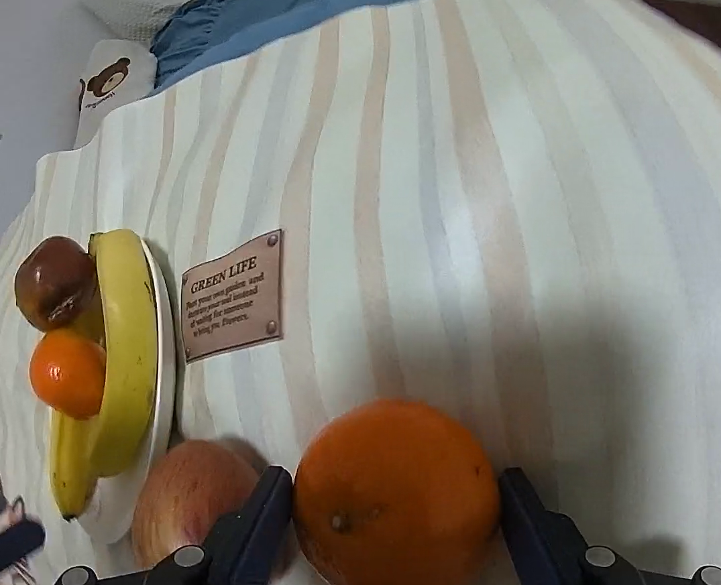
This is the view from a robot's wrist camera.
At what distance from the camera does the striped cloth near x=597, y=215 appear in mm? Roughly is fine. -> Roughly 99 mm
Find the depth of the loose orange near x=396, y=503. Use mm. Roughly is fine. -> Roughly 82 mm
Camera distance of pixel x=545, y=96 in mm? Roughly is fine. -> Roughly 121 mm
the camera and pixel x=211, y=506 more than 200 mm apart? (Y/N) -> N
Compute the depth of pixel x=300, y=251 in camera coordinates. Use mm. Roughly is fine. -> Roughly 156 mm
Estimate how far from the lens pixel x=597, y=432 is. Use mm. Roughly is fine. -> Roughly 86 mm
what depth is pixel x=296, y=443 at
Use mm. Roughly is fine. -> Roughly 136 mm
